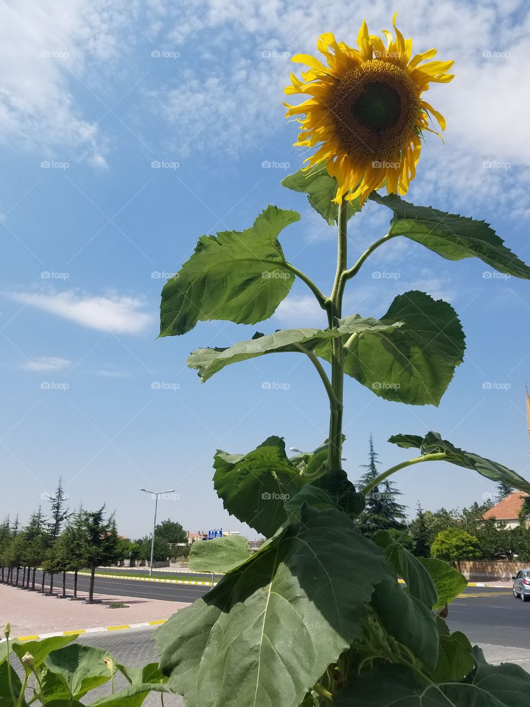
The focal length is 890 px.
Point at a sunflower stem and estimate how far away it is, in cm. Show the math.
Position in the image: (338, 344)
Endpoints: (331, 471), (342, 202)
Size in the image = √((342 - 331)² + (471 - 202)²) = 269 px
Actual size ≈ 41.9 cm
Depth = focal length × actual size / size in the image = 890 × 41.9 / 269 = 138.6 cm
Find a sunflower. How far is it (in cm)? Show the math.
Position in the image: (366, 111)
Endpoints: (355, 197), (395, 15)
Size in the image = √((395 - 355)² + (197 - 15)²) = 186 px
Actual size ≈ 29.8 cm
Depth = focal length × actual size / size in the image = 890 × 29.8 / 186 = 142.6 cm
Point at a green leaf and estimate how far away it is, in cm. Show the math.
Position in the image: (282, 344)
Endpoints: (189, 363), (398, 323)
Size in the image = √((398 - 189)² + (363 - 323)²) = 213 px
Actual size ≈ 31.9 cm
Depth = focal length × actual size / size in the image = 890 × 31.9 / 213 = 133.3 cm
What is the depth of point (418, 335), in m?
1.418
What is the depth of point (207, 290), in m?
1.413
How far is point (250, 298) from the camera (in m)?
1.434
